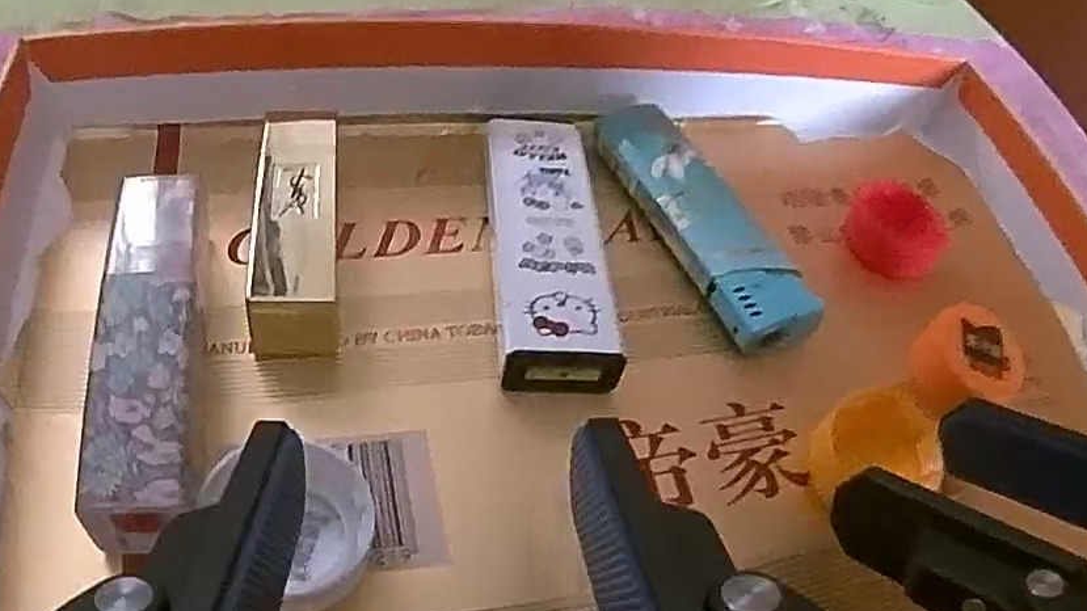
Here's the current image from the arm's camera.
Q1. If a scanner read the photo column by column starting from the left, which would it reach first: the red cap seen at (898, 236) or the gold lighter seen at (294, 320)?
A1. the gold lighter

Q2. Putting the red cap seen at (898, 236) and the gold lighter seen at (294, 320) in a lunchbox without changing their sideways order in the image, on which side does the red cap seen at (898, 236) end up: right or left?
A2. right

